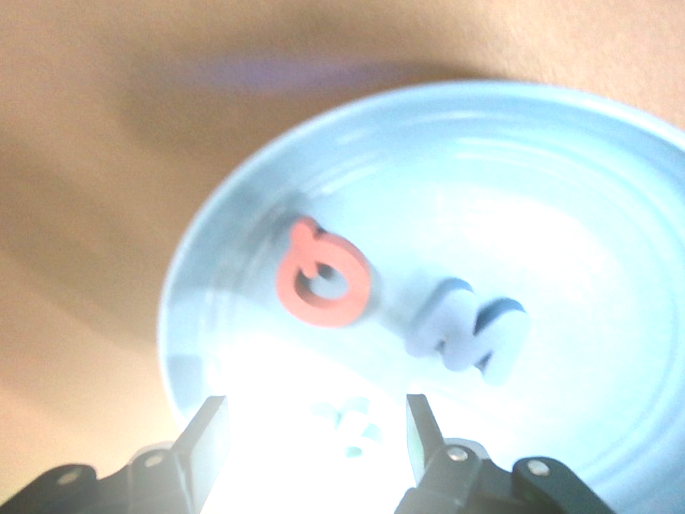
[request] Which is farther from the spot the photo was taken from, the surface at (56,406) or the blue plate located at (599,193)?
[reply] The surface at (56,406), by depth.
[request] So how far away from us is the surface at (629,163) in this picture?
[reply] Looks like 4.2 inches.
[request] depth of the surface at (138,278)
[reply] Estimated at 6.3 inches.
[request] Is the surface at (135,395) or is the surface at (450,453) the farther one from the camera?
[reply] The surface at (135,395).
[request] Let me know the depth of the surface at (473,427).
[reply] That's 6.5 inches.
